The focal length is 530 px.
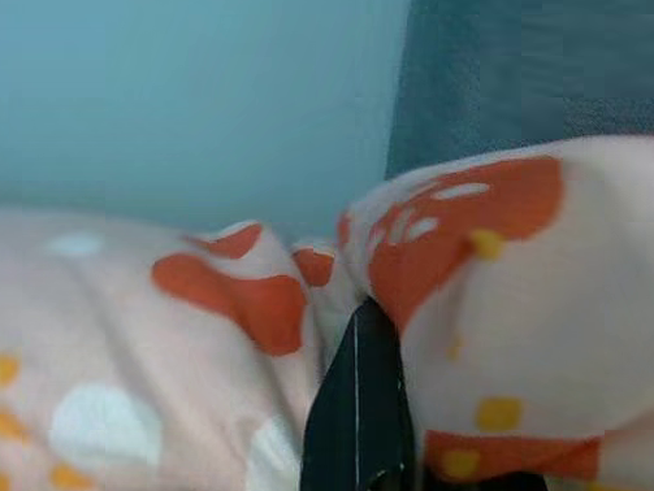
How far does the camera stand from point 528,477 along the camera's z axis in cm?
6.5

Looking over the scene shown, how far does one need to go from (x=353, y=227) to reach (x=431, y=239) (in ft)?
0.187

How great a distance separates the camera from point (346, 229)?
13.6 centimetres

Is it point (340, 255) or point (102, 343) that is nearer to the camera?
point (102, 343)

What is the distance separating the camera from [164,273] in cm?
10.1

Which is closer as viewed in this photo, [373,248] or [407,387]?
[407,387]

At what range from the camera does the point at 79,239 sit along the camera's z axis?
0.347ft

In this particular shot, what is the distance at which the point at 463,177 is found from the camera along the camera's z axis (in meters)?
0.084

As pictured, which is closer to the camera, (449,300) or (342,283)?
(449,300)

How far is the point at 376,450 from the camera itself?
0.066 metres

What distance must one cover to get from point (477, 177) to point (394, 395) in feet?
0.113

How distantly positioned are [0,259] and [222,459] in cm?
5.8

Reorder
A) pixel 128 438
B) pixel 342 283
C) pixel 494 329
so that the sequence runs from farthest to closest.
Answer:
pixel 342 283 → pixel 128 438 → pixel 494 329

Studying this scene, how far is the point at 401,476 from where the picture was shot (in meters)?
0.065

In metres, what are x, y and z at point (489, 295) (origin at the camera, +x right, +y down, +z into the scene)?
(0.020, 0.006, 0.062)

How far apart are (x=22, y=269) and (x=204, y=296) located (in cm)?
3.4

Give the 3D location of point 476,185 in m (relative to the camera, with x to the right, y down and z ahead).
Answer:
(0.022, -0.009, 0.077)

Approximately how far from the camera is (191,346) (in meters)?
0.090

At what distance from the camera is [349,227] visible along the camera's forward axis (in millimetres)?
134

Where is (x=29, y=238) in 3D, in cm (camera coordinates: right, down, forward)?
(-5.8, -0.1, 10.5)

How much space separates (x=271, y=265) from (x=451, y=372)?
5.3cm

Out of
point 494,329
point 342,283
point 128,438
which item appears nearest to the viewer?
point 494,329

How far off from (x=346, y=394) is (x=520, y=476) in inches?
0.97
